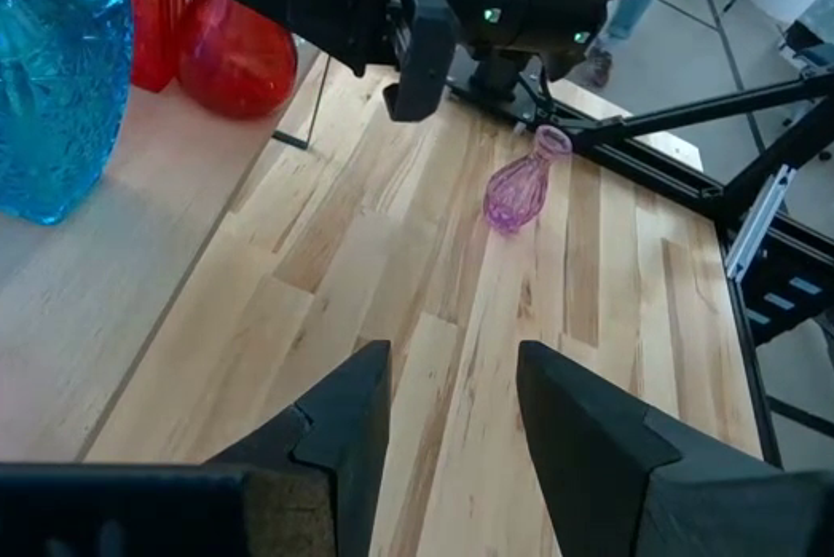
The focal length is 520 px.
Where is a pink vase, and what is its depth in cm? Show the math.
Pixel: (515, 189)
Edge pixels: (489, 221), (569, 139)
Size in the image = sqrt((569 - 489)^2 + (221 - 139)^2) = 115 px
Real size ≈ 11.6 cm
Distance from the camera = focal length * real size / size in the image = 520 * 11.6 / 115 = 52.5 cm
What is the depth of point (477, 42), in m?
0.289
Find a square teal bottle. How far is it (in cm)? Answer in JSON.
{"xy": [16, 47], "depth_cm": 16.2}
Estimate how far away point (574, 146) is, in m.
0.691
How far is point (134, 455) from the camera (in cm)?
31.2
